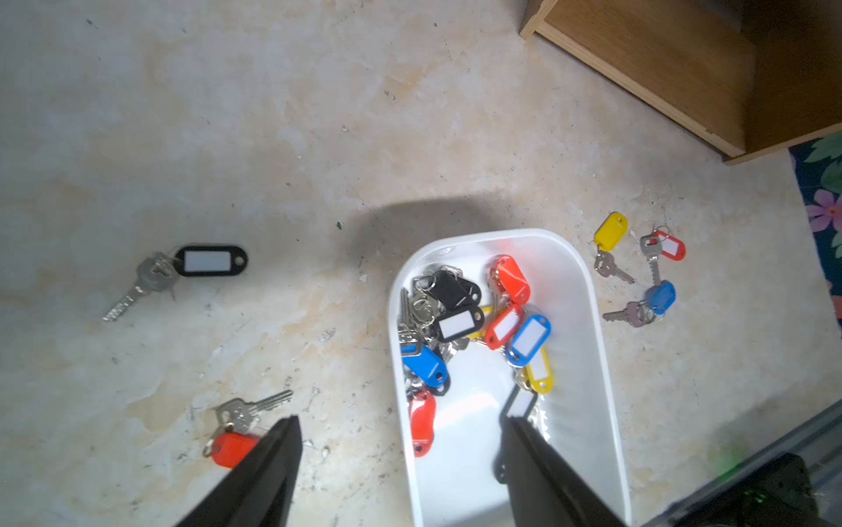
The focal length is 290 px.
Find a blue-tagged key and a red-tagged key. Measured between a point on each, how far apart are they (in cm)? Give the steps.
Blue-tagged key: pixel (527, 341), depth ≈ 26.4 cm
Red-tagged key: pixel (507, 275), depth ≈ 26.7 cm
Gap in the image plane ≈ 5.8 cm
Depth gap = 26.7 - 26.4 = 0.3 cm
Distance = √(gap in the image plane² + depth gap²) = √(5.8² + 0.3²) = 5.8 cm
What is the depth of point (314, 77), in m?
0.257
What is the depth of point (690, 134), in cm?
36.8
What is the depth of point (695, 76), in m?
0.350
